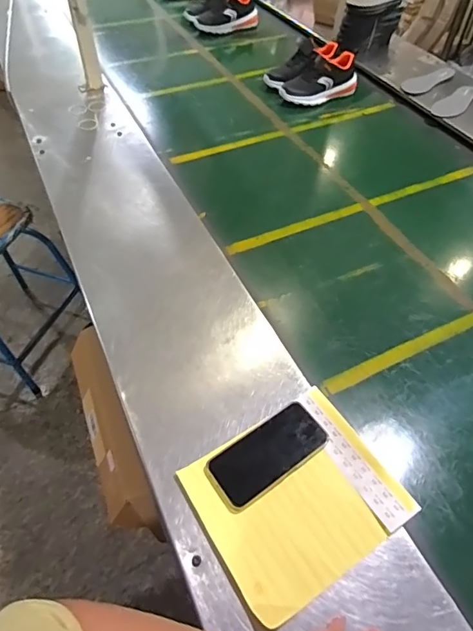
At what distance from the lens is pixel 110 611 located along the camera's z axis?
371 millimetres

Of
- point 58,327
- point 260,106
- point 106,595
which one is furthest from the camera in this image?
point 58,327

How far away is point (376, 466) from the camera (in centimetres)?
58.2

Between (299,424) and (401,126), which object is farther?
(401,126)

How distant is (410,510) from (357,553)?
0.08m

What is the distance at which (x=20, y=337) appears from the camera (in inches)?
59.21

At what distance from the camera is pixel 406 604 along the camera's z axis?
1.624 feet

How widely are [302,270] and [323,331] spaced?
14.8cm

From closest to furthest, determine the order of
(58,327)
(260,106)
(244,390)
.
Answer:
1. (244,390)
2. (260,106)
3. (58,327)

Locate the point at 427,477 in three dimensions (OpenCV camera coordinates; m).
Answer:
(0.267, 0.226, 0.611)

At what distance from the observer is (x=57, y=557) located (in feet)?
3.57

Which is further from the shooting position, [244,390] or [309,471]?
[244,390]

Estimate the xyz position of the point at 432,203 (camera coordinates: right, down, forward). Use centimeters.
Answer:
(47.9, -27.3, 106.6)

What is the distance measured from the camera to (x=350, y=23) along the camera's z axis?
1350 millimetres

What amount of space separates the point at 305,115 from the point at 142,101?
1.520ft

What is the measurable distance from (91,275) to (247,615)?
57.0 centimetres

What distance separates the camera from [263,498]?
22.00 inches

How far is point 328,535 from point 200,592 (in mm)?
167

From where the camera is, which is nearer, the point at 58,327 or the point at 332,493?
the point at 332,493

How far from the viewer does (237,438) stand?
60.8cm

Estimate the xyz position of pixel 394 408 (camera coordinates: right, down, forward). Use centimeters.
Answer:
(24.5, 14.3, 67.6)

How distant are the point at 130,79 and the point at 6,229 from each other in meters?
0.59

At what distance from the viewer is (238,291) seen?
781mm
